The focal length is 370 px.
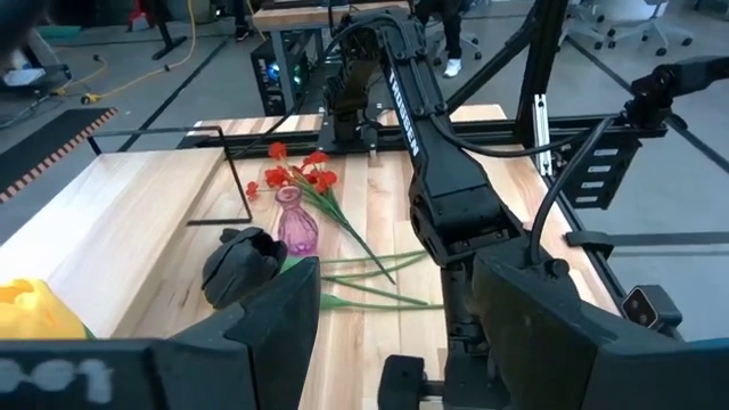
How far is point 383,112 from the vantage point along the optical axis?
0.880m

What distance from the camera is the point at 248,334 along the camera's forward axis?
6.1 cm

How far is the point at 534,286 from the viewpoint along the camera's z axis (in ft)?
0.270

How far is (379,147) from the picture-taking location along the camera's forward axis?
0.775 m

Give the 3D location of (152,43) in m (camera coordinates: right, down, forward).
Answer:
(-2.554, -1.958, 4.342)

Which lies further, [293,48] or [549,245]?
[293,48]

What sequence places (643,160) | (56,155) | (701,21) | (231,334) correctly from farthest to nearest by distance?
(701,21) → (56,155) → (643,160) → (231,334)

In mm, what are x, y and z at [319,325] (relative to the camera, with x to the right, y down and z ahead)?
(-61, 150, 474)

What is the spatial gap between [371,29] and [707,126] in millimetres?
2950

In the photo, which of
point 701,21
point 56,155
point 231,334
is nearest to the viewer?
point 231,334

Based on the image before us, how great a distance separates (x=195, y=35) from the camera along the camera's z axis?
4388mm

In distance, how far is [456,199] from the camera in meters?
0.316

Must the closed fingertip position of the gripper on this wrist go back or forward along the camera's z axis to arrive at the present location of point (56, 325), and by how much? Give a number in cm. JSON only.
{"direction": "forward", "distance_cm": 2.8}

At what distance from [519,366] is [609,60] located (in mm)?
3945

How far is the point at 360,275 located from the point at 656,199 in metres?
2.010

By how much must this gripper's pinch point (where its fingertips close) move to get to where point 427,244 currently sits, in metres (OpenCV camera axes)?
(0.044, 0.013, 0.218)

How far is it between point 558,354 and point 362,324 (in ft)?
1.390

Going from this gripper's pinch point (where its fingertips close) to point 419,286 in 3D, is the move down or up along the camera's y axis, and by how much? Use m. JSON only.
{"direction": "down", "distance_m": 0.089}

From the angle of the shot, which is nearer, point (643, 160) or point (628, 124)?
point (628, 124)

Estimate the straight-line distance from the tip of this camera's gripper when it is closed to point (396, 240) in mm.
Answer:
472

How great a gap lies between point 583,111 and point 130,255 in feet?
9.454

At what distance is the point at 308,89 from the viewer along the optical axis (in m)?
2.646

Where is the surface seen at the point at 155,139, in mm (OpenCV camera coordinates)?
(-1490, -486, 2581)

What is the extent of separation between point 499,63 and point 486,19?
3.767 meters

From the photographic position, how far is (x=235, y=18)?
437.7 centimetres

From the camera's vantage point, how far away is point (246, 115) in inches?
109.58

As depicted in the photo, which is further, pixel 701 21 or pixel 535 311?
pixel 701 21
